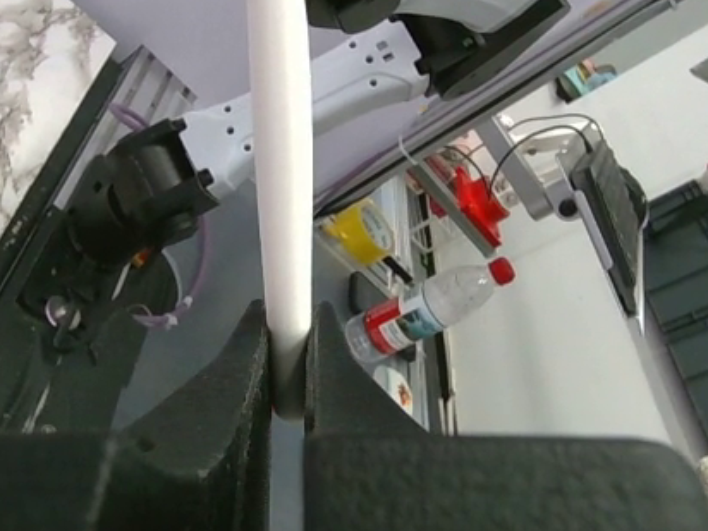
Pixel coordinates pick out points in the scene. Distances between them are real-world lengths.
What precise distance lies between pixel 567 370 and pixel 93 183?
2.079 metres

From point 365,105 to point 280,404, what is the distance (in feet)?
1.441

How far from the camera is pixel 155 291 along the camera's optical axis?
2.092 ft

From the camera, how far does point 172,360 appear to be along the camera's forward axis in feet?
2.022

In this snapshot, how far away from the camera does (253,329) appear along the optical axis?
0.404 feet

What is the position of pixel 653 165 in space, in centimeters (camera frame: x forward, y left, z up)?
(271.9, -119.9, 40.1)

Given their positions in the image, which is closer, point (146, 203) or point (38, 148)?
point (146, 203)

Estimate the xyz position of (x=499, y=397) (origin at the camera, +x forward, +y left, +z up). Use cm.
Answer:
(253.3, -53.2, -48.5)

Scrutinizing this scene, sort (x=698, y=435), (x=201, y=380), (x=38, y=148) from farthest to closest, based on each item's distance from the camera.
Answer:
(x=698, y=435), (x=38, y=148), (x=201, y=380)

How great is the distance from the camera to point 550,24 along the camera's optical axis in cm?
48.1

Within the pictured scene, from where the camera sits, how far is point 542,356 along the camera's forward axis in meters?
2.499

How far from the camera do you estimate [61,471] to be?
3.3 centimetres

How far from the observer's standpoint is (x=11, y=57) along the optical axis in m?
0.616

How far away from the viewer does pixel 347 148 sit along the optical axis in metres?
0.860

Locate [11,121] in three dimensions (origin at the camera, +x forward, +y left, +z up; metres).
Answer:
(0.582, 0.307, 0.129)

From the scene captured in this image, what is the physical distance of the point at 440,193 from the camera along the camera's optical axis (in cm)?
143.5

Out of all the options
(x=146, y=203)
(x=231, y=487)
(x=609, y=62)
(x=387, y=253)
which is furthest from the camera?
(x=609, y=62)

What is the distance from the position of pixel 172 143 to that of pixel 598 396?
205.3 cm

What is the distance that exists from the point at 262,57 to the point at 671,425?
7.244ft

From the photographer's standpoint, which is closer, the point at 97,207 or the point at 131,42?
the point at 97,207

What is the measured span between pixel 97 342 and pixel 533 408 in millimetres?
2076

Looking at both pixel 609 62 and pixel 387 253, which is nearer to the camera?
pixel 387 253

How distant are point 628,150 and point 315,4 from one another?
9.327ft
